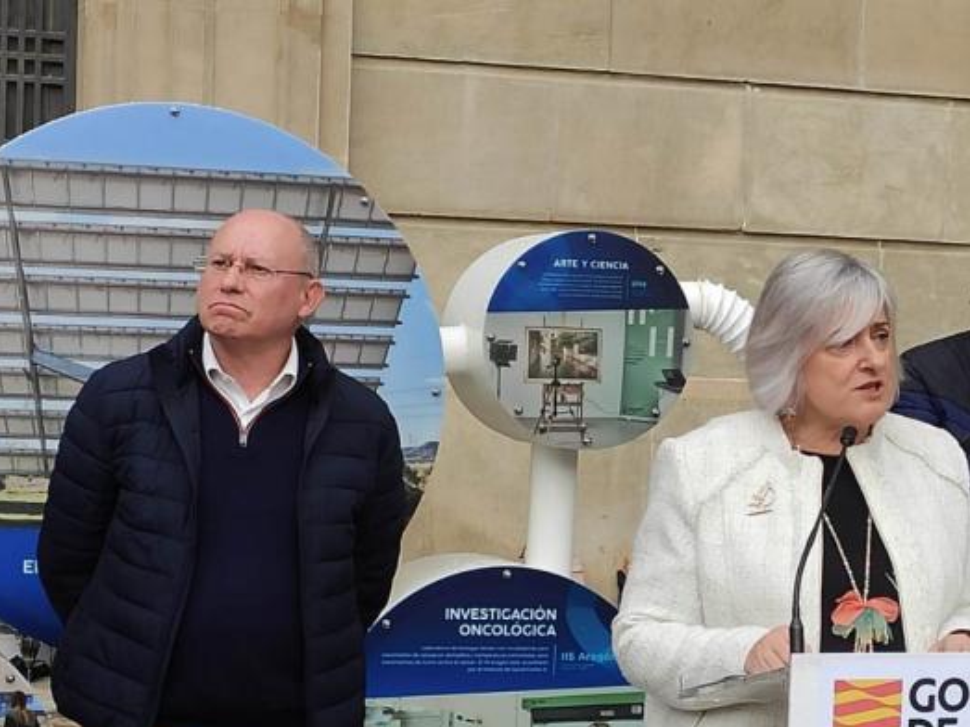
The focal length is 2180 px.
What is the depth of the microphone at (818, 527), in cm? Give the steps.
Edges: (844, 427), (791, 651)
Real span across the view ≈ 33.2 cm
Span in pixels = √((844 − 791)² + (651 − 427)²) = 230 px
Depth = focal length × real span ÷ span in pixels = 2180 × 33.2 ÷ 230 = 314.7 cm
